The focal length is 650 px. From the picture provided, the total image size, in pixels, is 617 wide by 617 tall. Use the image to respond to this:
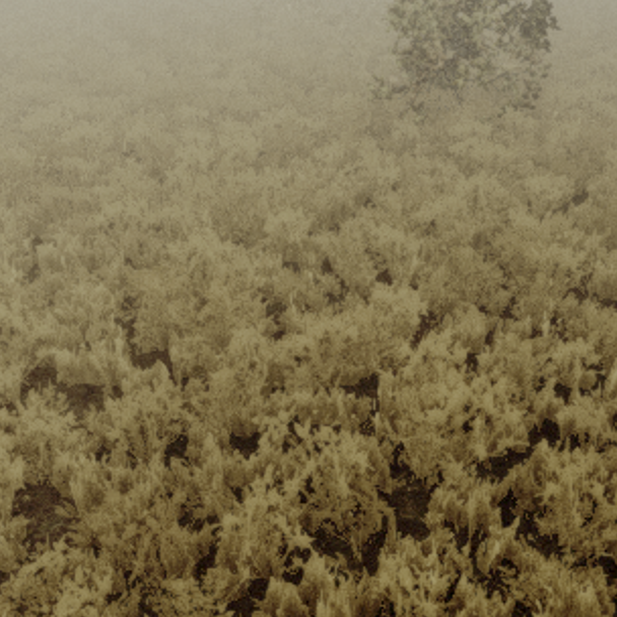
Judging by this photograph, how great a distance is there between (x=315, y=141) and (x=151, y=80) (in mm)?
4176

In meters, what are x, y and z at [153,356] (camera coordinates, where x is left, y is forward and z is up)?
(1.32, 6.11, -0.36)

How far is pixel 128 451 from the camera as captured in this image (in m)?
5.22

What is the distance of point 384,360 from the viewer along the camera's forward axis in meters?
5.54

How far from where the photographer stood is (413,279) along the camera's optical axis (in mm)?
6912

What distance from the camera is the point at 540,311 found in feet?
19.6

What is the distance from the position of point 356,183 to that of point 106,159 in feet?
11.5

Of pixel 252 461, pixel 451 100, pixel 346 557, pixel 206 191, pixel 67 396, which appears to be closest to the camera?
pixel 346 557

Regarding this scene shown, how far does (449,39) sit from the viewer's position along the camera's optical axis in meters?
9.75

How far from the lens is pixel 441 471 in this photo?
4813 millimetres

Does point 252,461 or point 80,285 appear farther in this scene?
point 80,285

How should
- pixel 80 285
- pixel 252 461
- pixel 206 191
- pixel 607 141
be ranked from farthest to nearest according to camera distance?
pixel 607 141 > pixel 206 191 > pixel 80 285 > pixel 252 461

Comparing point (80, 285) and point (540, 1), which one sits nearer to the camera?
point (80, 285)

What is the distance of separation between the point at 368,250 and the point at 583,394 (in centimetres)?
298

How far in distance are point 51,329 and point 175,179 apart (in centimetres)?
319

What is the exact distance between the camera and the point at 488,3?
9292 mm

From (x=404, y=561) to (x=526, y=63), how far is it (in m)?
11.5

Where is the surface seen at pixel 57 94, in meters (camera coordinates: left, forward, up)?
(4.08, 10.94, 3.61)

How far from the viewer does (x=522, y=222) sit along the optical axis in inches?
273

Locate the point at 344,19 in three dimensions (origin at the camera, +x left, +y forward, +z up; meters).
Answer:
(-0.95, 16.41, 7.77)

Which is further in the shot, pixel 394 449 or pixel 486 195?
pixel 486 195

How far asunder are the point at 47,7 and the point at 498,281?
16.1 m

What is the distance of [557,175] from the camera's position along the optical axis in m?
8.31
